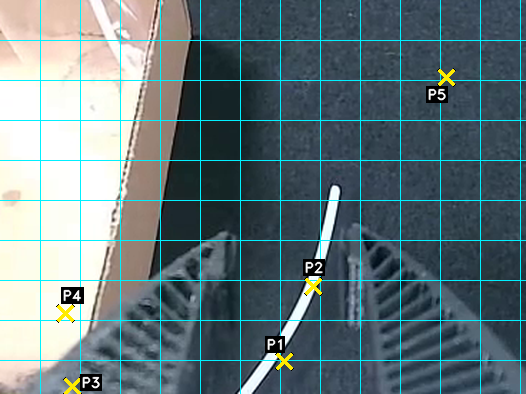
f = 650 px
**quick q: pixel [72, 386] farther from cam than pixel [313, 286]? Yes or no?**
No

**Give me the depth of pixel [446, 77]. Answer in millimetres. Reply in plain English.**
Roughly 233mm.

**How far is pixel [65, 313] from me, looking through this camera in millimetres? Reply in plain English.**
Approximately 209mm.

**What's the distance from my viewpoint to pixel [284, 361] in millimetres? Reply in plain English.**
It's 198mm away.

